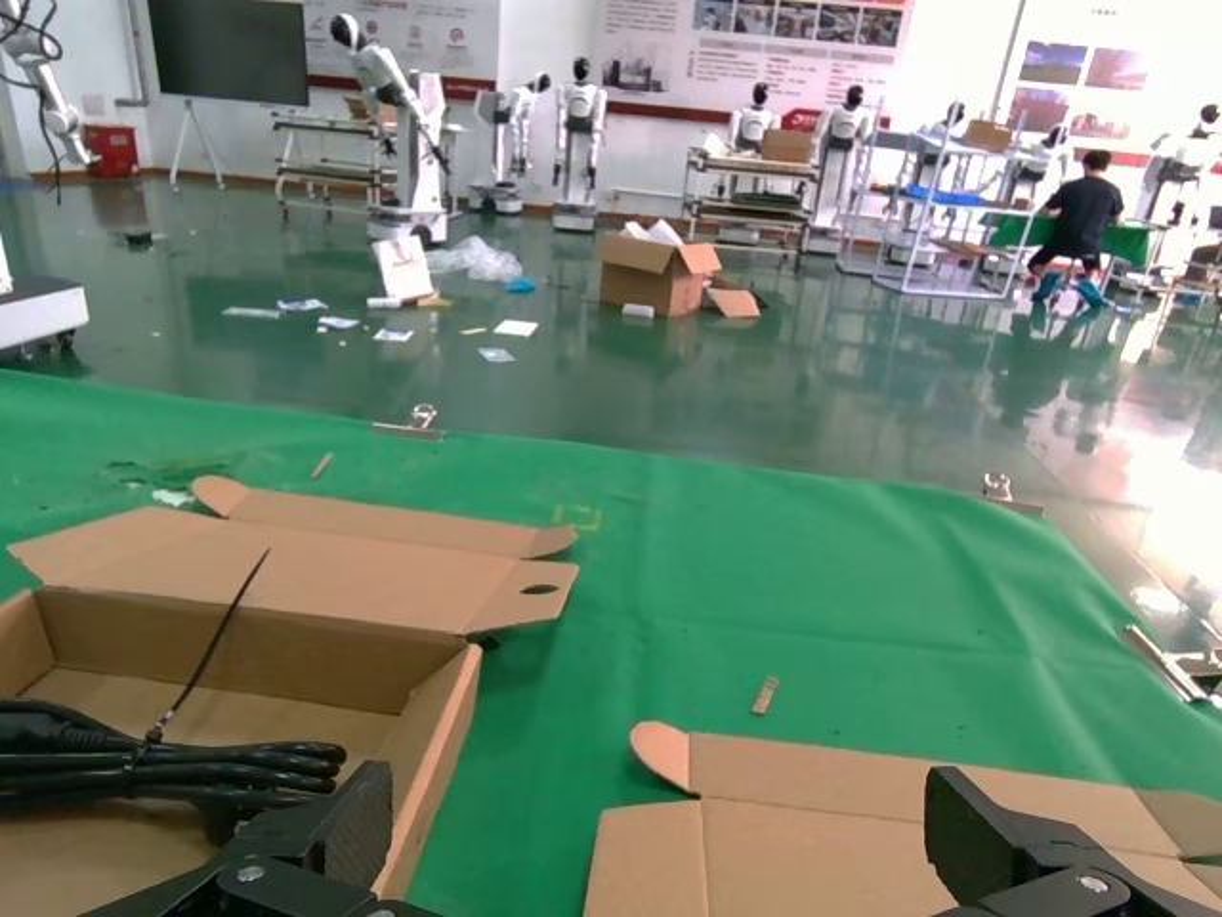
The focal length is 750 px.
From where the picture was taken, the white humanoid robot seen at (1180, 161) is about 4.418 meters away.
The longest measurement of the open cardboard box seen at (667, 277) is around 0.554 meters.
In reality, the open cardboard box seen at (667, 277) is 0.348 meters wide.
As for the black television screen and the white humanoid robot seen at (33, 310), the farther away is the black television screen.
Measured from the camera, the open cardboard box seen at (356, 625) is 0.389 meters away.
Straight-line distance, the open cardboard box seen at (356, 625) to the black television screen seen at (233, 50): 5.983 meters.
